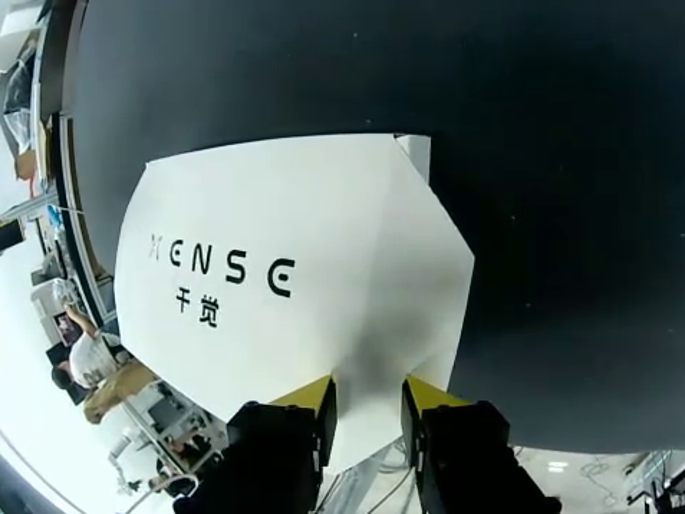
- Verify: the spot at pixel (609,349) has smaller depth from the camera than the spot at pixel (270,69).
[A] Yes [B] No
- A
- Checking: how far is the spot at pixel (289,101) from my camera right now?
[A] 32 cm [B] 16 cm [C] 4 cm [D] 8 cm
- B
- Camera distance of the spot at pixel (513,178)?
[A] 12 cm [B] 8 cm
- A
- How far back is the spot at pixel (351,216) relative to the spot at pixel (418,447), as seen by the camera?
[A] 10 cm [B] 2 cm [C] 5 cm
- C
- distance from the spot at pixel (513,178) to the spot at pixel (418,447)?
[A] 22 cm [B] 40 cm [C] 6 cm [D] 12 cm
- D
- how far away is the spot at pixel (440,340) from the camera in this shot
[A] 21 cm [B] 12 cm [C] 7 cm [D] 39 cm
- B
- Give an estimate of the distance between the spot at pixel (609,349) and the spot at pixel (289,101).
[A] 24 cm [B] 7 cm [C] 4 cm [D] 13 cm
- A
